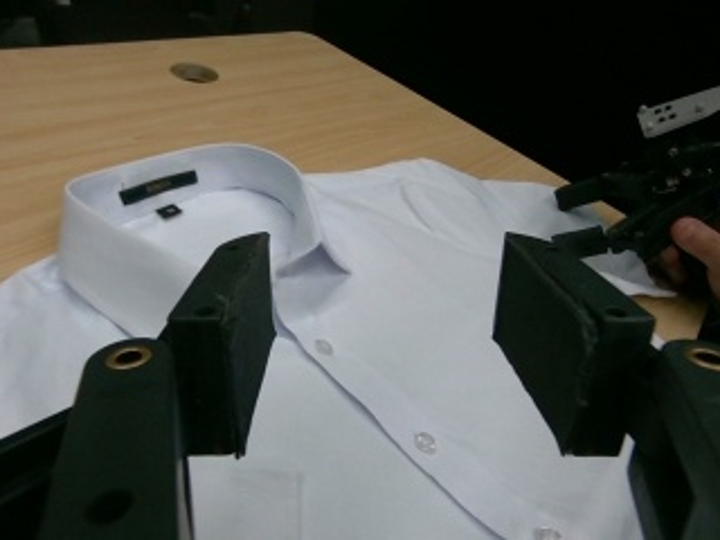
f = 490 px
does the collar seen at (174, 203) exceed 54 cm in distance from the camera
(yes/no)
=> no
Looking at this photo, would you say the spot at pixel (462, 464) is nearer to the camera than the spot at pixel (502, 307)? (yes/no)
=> no
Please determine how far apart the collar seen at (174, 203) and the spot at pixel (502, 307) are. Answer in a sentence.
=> The 3D distance between the collar seen at (174, 203) and the spot at pixel (502, 307) comes to 28.3 cm.
